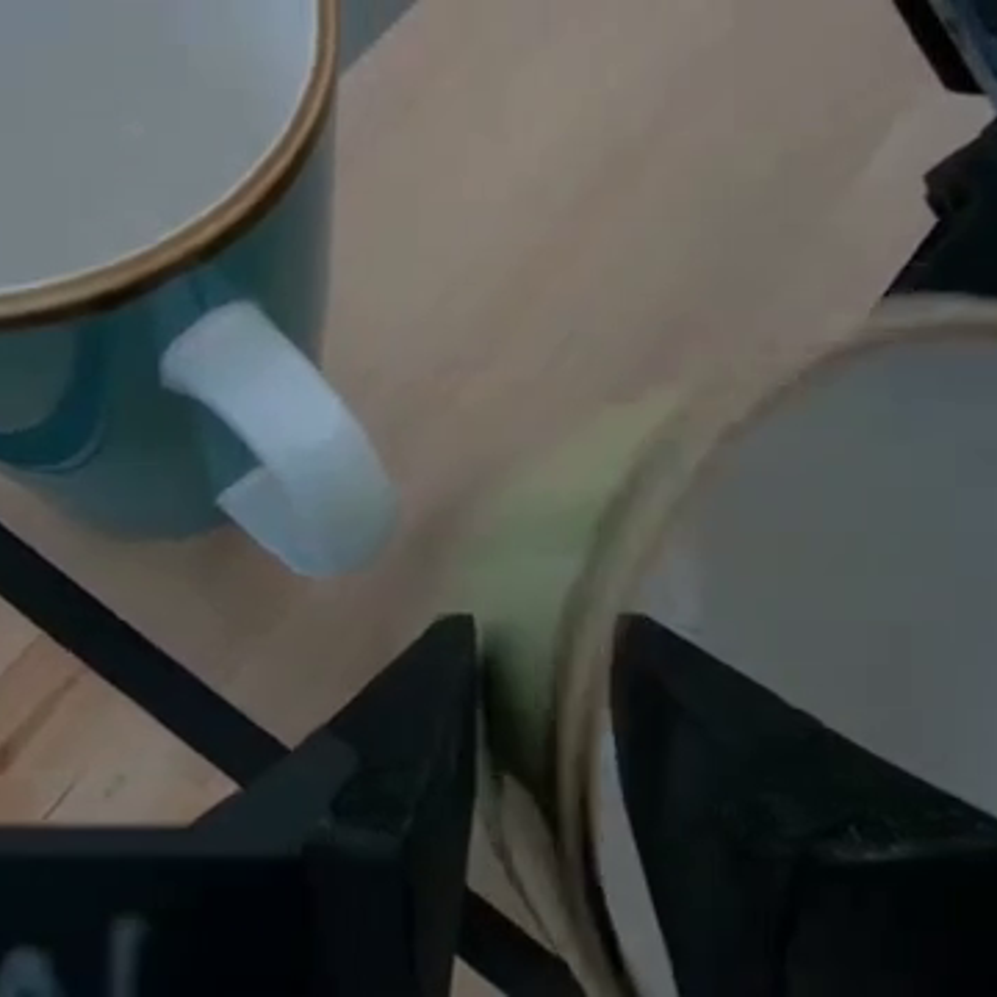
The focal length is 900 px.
Where does the white handle near (311, 502) sit laterally compared with the fingertips, in inches?
=> Left 1.3 inches.
Where does the teal mug near (20, 217) sit laterally compared with the fingertips, in inches?
=> Left 2.5 inches.
Gripper vs the teal mug near (20, 217) in the camera picture: move up or move down to point straight at it?
=> Up.
Where is the white handle near (311, 502) vertically relative to where my hand is pointing, in the wrist camera image, in inches?
=> Up 0.5 inches.
